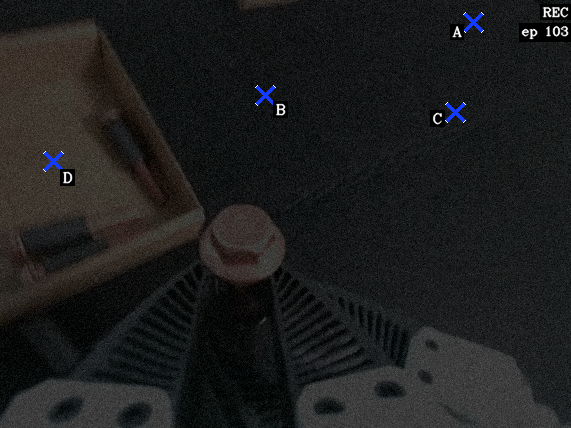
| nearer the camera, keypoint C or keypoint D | Keypoint D. |
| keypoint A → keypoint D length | 41 centimetres. |
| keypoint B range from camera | 31 centimetres. |
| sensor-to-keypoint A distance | 42 centimetres. |
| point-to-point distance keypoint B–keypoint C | 18 centimetres. |
